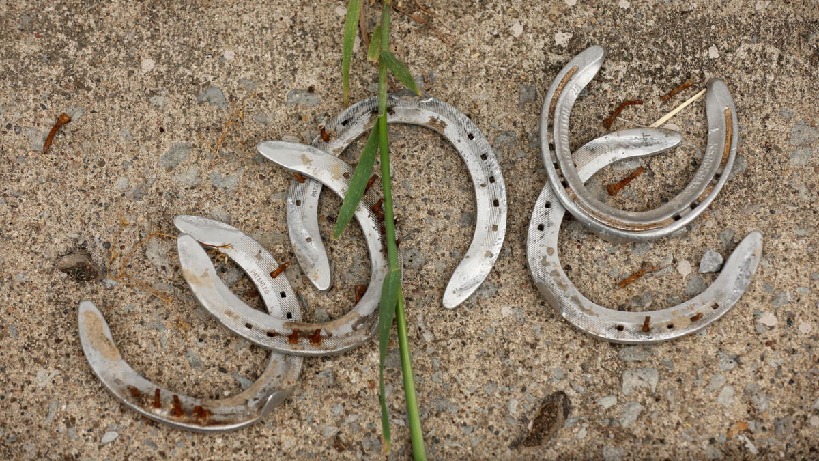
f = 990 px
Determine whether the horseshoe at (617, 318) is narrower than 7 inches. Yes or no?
Yes.
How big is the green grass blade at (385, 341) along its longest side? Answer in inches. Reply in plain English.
Around 4.2 inches long.
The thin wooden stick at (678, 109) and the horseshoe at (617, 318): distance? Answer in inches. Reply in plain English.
Close to 5.8 inches.
